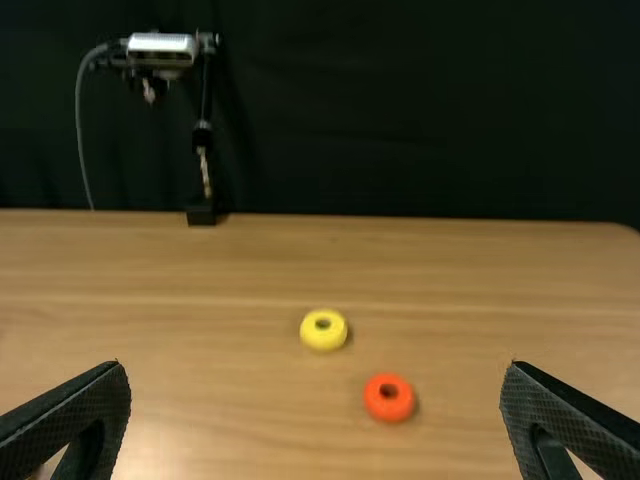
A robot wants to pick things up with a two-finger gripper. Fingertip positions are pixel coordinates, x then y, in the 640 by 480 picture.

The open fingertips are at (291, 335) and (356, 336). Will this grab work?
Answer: Yes

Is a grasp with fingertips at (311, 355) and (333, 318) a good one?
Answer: Yes

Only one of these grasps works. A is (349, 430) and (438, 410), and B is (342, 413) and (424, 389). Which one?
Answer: B

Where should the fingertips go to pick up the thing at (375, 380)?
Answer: [[351, 396], [425, 412]]

